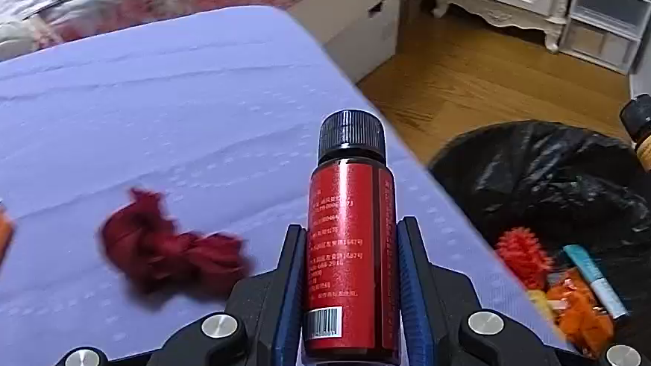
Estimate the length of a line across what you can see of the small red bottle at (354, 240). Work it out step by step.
True size ~ 2.2 cm
Edges: (306, 240), (397, 240)
Size in pixels = 397 - 306 = 91 px
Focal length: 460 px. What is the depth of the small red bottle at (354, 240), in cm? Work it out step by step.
Depth = focal length * true size / size in pixels = 460 * 2.2 / 91 = 11.1 cm
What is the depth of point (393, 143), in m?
0.270
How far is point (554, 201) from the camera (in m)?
0.390
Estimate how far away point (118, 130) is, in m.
0.268
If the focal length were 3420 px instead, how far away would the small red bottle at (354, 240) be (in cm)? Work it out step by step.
Depth = focal length * true size / size in pixels = 3420 * 2.2 / 91 = 82.7 cm
